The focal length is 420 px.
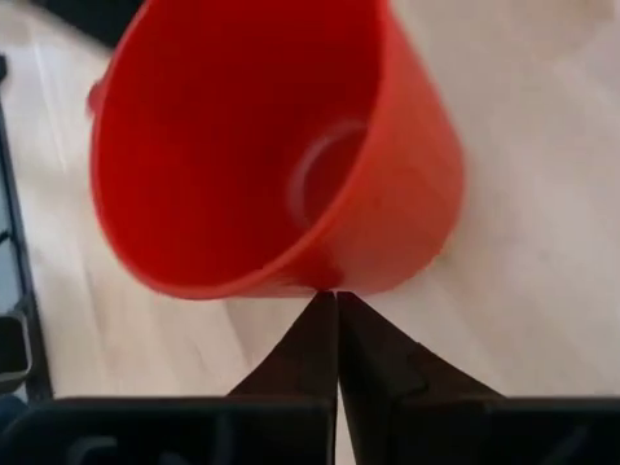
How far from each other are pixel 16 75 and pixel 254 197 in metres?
0.321

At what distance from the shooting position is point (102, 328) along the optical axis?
0.792ft

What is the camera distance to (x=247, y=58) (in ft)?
0.431

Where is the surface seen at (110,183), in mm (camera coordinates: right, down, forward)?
(-55, -14, 114)

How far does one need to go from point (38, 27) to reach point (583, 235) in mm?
412

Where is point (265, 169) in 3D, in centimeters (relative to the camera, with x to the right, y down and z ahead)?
(-1.7, -2.4, 16.2)

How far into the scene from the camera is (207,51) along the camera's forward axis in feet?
0.410

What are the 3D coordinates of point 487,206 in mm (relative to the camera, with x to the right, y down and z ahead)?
(61, -9, 146)

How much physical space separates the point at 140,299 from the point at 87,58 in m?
0.186

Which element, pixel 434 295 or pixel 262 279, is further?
pixel 434 295

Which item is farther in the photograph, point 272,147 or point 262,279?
point 272,147

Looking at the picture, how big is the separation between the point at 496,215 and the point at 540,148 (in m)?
0.026

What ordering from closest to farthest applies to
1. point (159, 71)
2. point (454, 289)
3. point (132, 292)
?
1. point (159, 71)
2. point (454, 289)
3. point (132, 292)

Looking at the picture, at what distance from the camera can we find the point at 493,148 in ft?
0.487

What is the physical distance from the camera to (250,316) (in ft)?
0.622

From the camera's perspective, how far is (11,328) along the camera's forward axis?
25.7 cm

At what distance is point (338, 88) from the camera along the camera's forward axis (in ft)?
0.487

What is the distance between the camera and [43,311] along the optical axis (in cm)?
27.6

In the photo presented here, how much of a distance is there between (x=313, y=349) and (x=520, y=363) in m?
0.092

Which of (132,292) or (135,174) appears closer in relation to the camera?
(135,174)

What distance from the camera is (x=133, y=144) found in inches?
4.82

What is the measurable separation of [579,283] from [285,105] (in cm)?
11.2

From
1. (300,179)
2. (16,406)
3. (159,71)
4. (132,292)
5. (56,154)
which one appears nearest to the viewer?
(159,71)
